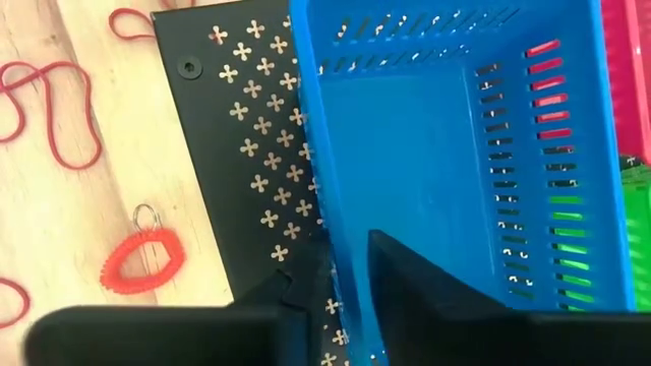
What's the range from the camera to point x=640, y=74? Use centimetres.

12.3 cm.

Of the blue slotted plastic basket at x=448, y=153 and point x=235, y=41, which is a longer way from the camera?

The blue slotted plastic basket at x=448, y=153.

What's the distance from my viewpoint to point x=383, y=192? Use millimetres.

154 mm.

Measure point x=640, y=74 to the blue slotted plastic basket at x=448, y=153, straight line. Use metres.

0.074 m.

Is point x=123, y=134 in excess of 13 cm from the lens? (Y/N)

Y.

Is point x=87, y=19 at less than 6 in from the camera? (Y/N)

N.

